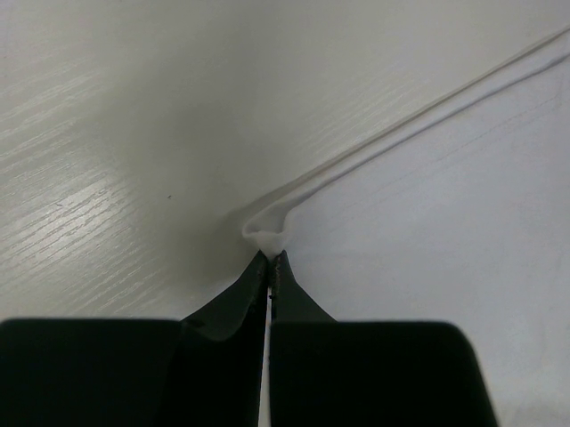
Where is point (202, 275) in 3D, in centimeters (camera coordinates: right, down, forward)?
(-3.5, 2.5, 14.7)

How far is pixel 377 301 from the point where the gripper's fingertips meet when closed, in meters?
0.066

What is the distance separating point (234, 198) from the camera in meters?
0.142

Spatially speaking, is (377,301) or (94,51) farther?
(377,301)

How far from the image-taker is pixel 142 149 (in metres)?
0.127

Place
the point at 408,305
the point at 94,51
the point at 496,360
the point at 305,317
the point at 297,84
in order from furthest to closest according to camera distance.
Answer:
1. the point at 496,360
2. the point at 408,305
3. the point at 297,84
4. the point at 94,51
5. the point at 305,317

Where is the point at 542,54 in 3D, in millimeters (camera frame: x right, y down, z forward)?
(123, -77, 165)

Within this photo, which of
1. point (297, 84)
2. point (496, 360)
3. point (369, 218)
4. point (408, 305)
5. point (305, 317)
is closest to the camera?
point (305, 317)

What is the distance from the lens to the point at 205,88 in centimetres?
12.7

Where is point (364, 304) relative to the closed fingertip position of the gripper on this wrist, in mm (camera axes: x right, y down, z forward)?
(46, 28, 27)

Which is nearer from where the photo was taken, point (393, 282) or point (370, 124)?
point (370, 124)

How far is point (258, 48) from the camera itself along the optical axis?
12.9 cm

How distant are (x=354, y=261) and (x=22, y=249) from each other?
135 mm

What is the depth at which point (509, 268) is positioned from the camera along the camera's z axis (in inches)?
7.84

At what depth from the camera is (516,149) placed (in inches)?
6.93

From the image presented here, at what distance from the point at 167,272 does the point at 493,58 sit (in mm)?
173

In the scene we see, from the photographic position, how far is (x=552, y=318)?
0.224 m

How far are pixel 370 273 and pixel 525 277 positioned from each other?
4.18 inches

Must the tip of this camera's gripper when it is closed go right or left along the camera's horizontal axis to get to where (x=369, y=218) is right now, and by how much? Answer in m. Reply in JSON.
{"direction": "right", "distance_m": 0.045}

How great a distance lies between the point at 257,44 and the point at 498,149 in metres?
0.128

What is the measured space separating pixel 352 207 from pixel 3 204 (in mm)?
134

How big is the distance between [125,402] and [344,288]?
14.8 centimetres

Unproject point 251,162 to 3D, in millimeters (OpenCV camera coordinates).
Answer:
(-13, -22, 140)

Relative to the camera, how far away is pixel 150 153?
0.128 meters

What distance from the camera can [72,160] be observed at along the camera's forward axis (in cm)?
12.2

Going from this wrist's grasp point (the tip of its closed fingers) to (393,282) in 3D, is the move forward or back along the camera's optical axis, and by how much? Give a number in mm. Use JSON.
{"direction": "forward", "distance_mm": 28}
